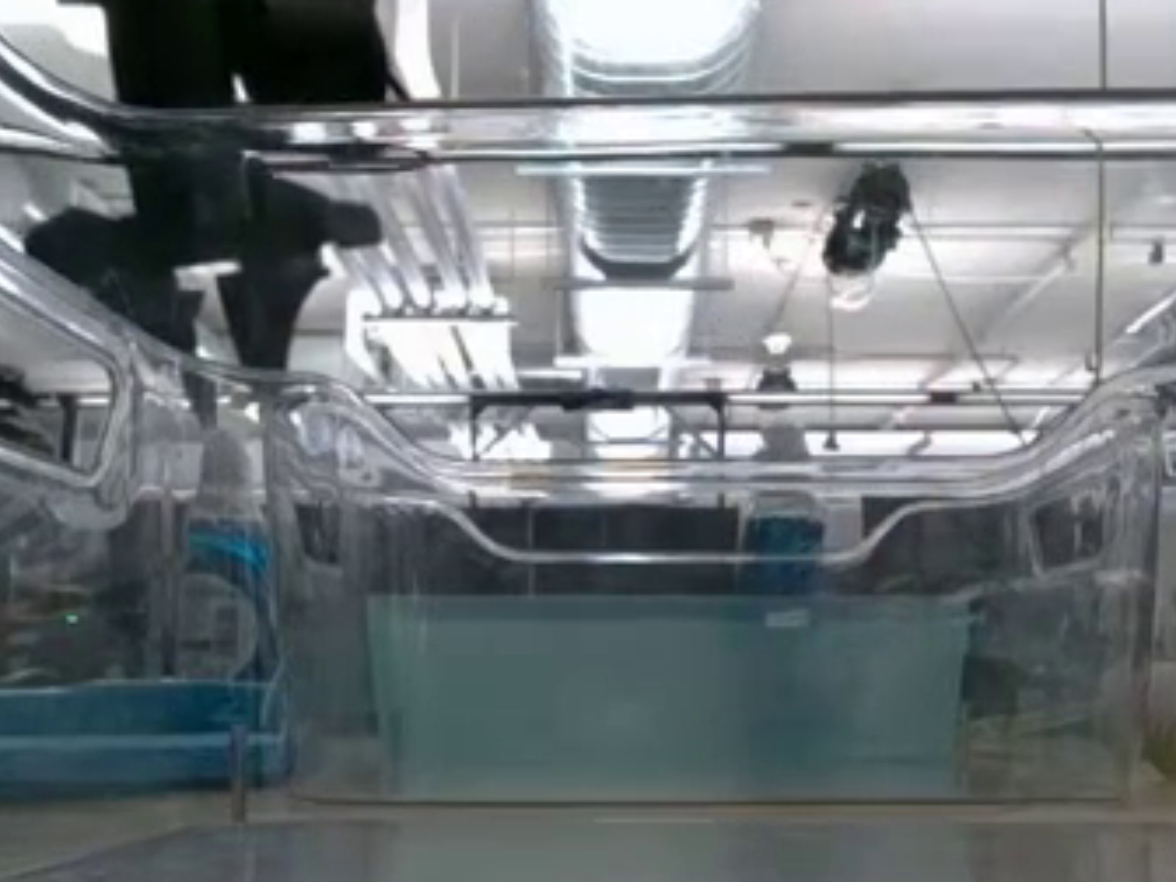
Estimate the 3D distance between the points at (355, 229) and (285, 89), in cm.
10.1
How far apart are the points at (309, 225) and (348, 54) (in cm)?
12.6
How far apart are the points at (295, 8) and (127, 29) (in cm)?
8.1
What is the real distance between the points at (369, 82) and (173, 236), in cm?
13.0
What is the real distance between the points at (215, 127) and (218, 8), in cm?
5.8
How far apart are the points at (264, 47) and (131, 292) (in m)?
0.14
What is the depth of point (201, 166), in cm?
54.5
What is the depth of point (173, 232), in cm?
58.6
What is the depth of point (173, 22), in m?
0.53
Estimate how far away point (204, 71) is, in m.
0.54
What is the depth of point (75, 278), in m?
0.57
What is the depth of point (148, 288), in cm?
58.6
